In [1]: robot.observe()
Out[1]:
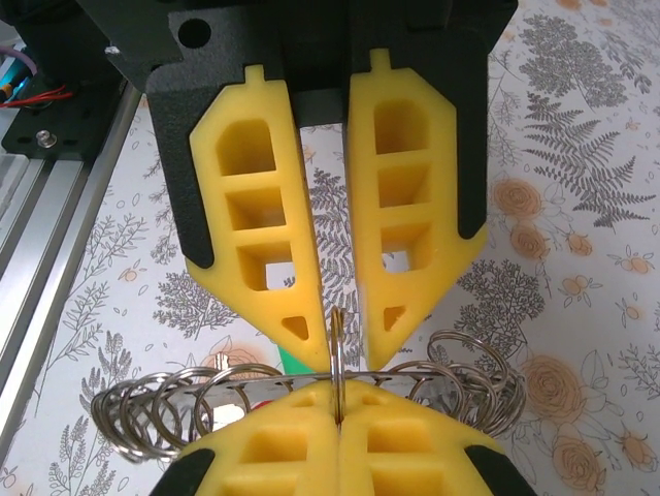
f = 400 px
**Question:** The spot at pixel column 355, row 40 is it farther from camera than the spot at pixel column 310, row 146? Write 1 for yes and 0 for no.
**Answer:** 0

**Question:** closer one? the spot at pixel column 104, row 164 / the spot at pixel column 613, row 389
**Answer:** The spot at pixel column 613, row 389.

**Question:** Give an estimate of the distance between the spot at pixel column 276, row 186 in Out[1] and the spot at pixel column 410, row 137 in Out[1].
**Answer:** Around 3.1 cm.

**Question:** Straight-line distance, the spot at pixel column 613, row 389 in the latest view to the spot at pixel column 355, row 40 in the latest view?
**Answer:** Around 27.5 cm.

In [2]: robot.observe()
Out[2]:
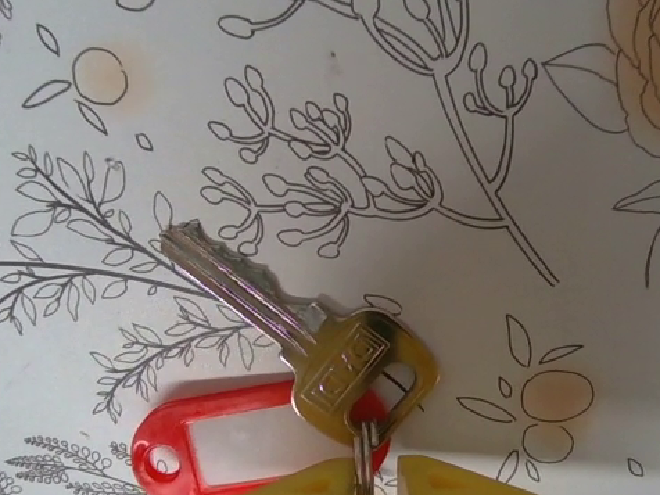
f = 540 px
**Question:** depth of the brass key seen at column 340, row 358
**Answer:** Around 9.6 cm.

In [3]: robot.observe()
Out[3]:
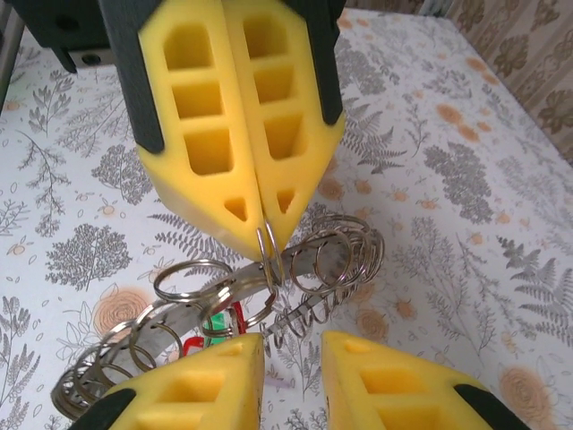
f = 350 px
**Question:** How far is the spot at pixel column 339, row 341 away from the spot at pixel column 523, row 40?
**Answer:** Around 71.7 cm.

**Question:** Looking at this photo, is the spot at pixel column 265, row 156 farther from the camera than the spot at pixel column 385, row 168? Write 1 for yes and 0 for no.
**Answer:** 0

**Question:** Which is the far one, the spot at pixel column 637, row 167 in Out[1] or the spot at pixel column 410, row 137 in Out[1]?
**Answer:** The spot at pixel column 637, row 167 in Out[1].

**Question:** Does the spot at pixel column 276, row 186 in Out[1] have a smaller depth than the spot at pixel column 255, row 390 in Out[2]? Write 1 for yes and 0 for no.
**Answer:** 1

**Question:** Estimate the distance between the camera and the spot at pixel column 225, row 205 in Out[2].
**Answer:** Around 9.3 cm.

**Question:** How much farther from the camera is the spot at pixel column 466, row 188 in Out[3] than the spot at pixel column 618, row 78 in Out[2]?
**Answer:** 34.8 cm.

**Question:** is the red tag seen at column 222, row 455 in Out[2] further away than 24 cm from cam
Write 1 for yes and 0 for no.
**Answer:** 0

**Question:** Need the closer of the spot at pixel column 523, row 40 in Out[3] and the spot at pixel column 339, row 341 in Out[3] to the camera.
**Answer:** The spot at pixel column 339, row 341 in Out[3].

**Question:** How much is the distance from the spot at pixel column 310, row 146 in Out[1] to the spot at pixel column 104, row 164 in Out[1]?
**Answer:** Around 16.5 cm.

